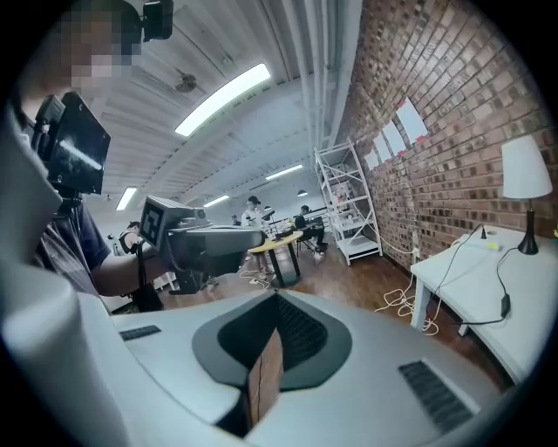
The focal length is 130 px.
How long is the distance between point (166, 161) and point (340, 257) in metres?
4.018

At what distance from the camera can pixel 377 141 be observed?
109.8 cm

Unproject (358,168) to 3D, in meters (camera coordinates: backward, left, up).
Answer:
(-1.726, -1.222, 0.802)

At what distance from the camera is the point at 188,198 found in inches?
153.26

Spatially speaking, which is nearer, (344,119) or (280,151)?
(344,119)

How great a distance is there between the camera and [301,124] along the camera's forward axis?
8.214ft

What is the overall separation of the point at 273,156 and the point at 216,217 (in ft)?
9.938

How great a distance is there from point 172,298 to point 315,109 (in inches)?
189.18

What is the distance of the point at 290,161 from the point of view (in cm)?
413.6

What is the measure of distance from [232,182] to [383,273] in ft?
14.674

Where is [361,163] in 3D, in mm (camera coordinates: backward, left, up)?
(-1687, -1254, 876)

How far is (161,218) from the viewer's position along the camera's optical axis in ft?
0.453

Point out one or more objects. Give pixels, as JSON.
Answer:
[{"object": "lamp", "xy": [525, 175]}]

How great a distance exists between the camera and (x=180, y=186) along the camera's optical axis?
3.345 metres

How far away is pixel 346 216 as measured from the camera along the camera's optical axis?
207.5 cm

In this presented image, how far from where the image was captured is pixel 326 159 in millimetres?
2086

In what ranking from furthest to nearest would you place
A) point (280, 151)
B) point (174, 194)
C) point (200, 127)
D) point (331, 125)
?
1. point (174, 194)
2. point (280, 151)
3. point (331, 125)
4. point (200, 127)

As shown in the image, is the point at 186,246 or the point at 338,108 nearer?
the point at 186,246
